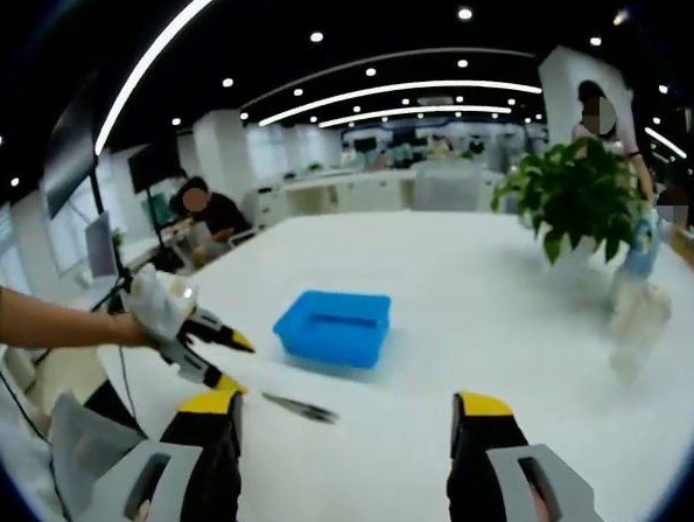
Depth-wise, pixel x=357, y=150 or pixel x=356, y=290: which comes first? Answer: pixel x=356, y=290
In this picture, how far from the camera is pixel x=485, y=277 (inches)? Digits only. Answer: 19.9
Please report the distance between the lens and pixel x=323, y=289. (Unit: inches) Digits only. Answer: 22.5
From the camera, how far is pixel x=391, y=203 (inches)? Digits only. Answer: 105.0
